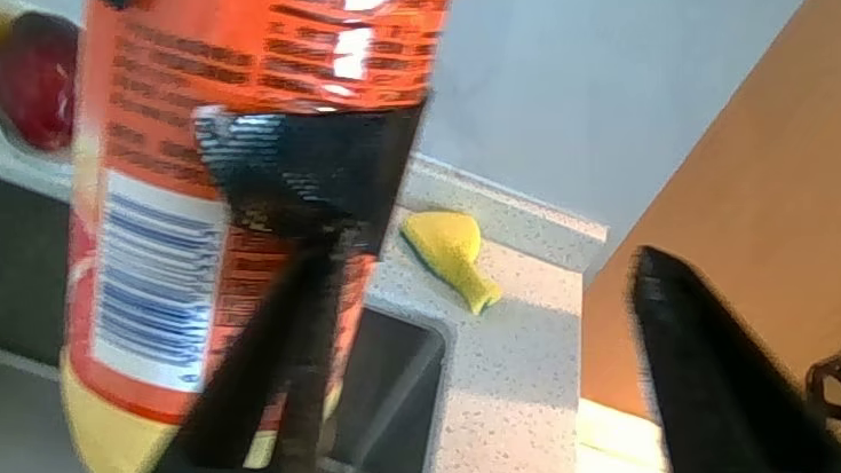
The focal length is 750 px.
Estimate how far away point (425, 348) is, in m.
0.541
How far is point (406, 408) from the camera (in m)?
0.549
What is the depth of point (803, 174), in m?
1.262
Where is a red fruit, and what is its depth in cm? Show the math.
Pixel: (32, 46)
Edge pixels: (24, 140), (34, 12)
Apparent size = sqrt((34 - 24)^2 + (140 - 12)^2) = 128 px
Actual size ≈ 8.3 cm
Distance from the camera = focal length * actual size / apparent size = 750 * 8.3 / 128 = 48.6 cm
